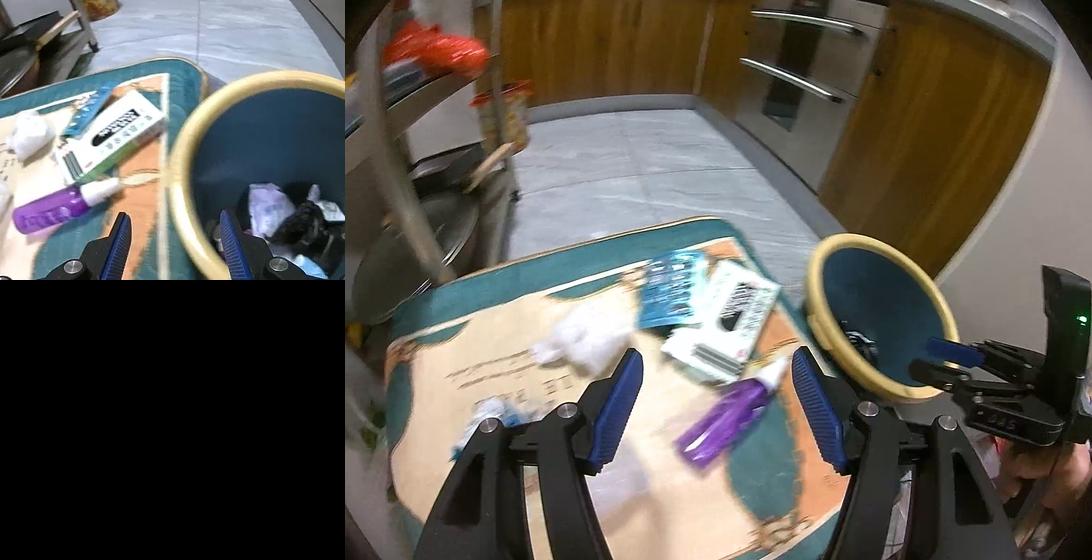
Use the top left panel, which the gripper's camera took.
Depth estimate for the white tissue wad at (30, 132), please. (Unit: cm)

approximately 29.5cm

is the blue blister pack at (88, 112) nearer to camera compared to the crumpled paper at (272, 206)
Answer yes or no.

yes

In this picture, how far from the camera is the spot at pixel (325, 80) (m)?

approximately 0.248m

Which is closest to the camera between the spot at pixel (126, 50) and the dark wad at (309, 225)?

the dark wad at (309, 225)

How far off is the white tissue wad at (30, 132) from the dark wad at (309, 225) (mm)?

approximately 375mm

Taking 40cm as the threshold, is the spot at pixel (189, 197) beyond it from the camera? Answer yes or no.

no

